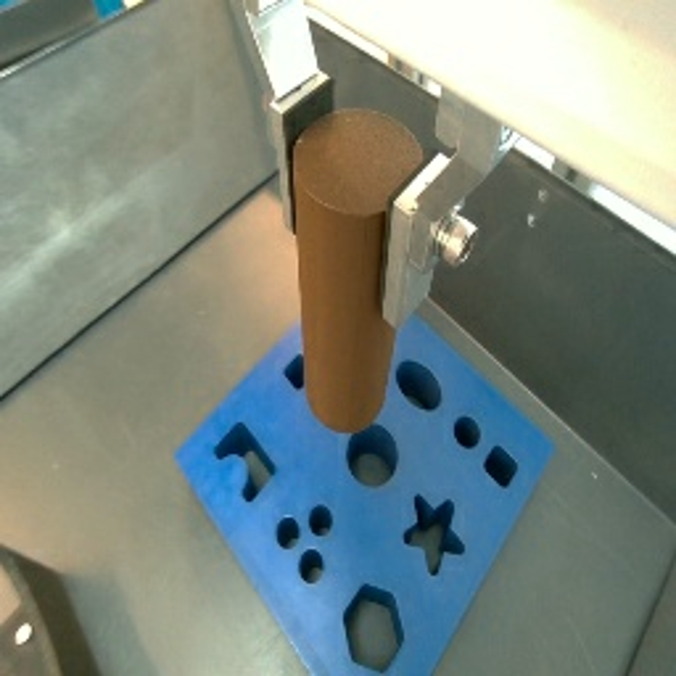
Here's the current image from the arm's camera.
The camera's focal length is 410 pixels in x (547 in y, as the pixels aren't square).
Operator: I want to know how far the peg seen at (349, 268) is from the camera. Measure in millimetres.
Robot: Depth: 124mm.
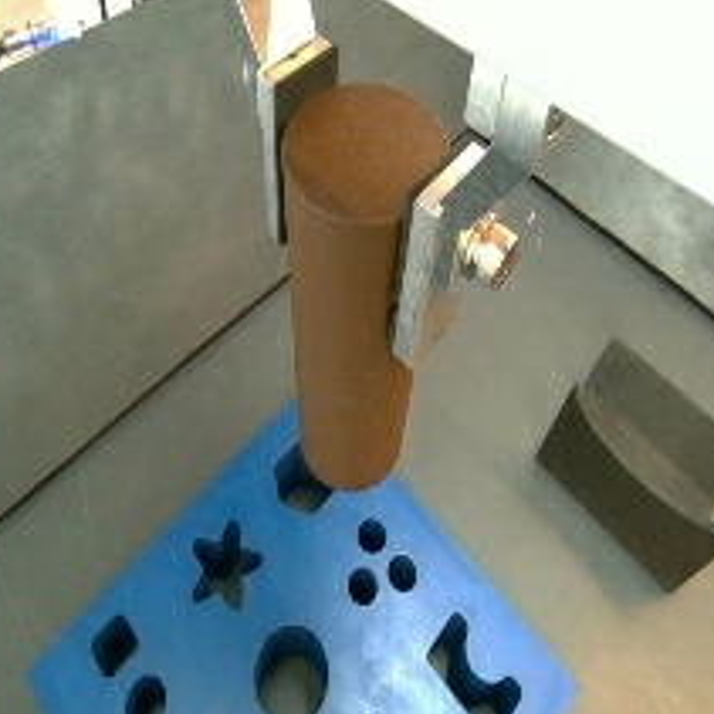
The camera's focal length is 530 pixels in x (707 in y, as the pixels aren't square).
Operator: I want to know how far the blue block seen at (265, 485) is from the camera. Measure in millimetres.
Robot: Depth: 357mm.
